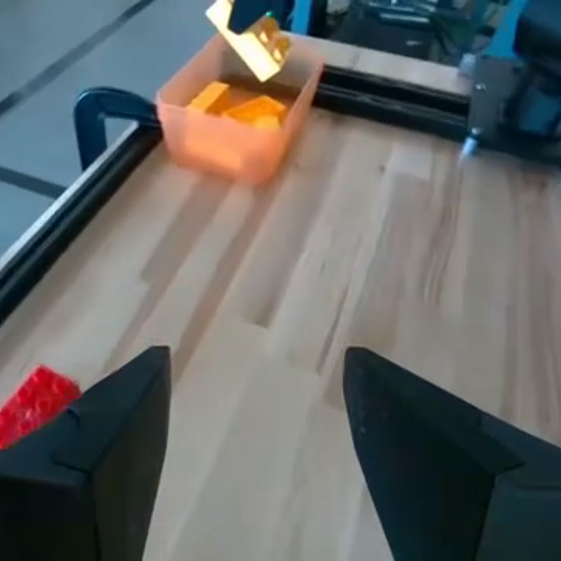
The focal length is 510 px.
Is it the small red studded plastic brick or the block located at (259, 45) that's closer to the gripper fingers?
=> small red studded plastic brick
